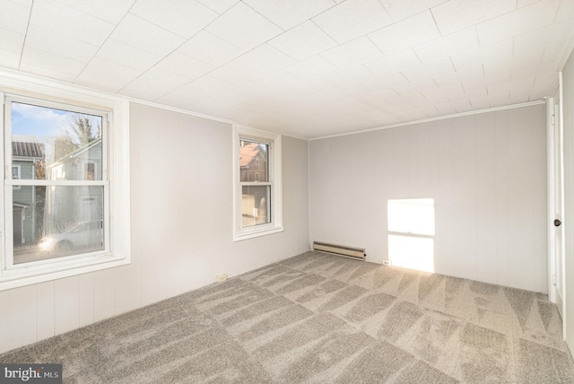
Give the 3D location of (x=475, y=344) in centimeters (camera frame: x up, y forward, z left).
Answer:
(-126, 210, -157)

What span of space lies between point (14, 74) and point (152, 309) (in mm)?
2487

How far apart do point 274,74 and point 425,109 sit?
2.19m

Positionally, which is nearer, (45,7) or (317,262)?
(45,7)

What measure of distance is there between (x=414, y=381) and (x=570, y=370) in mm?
1123

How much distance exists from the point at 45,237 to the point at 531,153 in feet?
17.7

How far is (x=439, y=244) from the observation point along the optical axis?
12.2 feet

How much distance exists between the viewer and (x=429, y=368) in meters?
1.83

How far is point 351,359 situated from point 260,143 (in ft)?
11.1

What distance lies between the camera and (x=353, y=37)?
166 centimetres

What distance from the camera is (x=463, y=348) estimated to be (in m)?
2.05

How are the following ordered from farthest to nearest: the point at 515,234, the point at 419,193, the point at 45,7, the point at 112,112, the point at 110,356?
the point at 419,193
the point at 515,234
the point at 112,112
the point at 110,356
the point at 45,7

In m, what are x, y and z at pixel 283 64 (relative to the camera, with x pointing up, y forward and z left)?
(1.02, 2.02, 0.03)

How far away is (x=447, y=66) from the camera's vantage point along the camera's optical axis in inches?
82.9

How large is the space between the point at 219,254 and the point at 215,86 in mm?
2227

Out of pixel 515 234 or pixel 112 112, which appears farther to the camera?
pixel 515 234

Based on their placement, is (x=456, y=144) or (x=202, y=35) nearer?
(x=202, y=35)

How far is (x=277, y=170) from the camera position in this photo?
454cm

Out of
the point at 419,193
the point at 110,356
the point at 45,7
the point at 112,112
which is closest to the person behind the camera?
the point at 45,7

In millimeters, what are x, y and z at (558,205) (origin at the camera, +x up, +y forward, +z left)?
(-139, 2691, -2891)

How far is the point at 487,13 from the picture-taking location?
56.8 inches

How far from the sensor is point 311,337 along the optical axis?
7.30 feet

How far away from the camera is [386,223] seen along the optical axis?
4.24 meters
